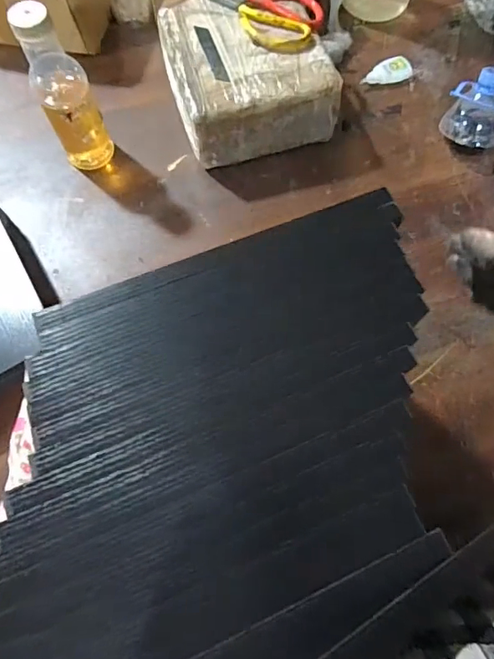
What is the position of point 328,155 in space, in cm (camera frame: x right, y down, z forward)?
(11.6, -24.7, 63.9)

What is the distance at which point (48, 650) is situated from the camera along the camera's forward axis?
8.69 inches

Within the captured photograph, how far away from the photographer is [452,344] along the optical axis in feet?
1.80

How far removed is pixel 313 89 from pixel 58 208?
36.1 cm

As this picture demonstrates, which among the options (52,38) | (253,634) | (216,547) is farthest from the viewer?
(52,38)

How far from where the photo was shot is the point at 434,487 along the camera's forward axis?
0.51 m

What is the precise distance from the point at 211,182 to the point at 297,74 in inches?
6.89

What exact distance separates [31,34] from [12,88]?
26.4cm

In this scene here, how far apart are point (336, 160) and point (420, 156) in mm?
120

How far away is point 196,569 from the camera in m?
0.24

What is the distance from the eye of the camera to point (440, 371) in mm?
539

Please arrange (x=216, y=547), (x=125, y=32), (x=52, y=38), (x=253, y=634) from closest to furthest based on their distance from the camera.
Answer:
(x=253, y=634), (x=216, y=547), (x=52, y=38), (x=125, y=32)

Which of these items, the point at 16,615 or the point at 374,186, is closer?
the point at 16,615

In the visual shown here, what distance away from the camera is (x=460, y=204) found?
0.62 metres

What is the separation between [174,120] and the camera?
25.84 inches

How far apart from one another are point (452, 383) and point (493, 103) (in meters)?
0.36

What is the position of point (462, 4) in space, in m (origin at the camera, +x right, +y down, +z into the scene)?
(0.361, -0.543, 0.726)

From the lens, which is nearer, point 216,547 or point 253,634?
point 253,634

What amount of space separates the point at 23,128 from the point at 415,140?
55.9 centimetres

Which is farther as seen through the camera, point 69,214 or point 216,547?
point 69,214

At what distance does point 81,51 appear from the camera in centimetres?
68.6

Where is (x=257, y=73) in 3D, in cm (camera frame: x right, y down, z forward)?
(1.5, -32.1, 55.9)

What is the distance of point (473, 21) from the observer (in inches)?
28.08
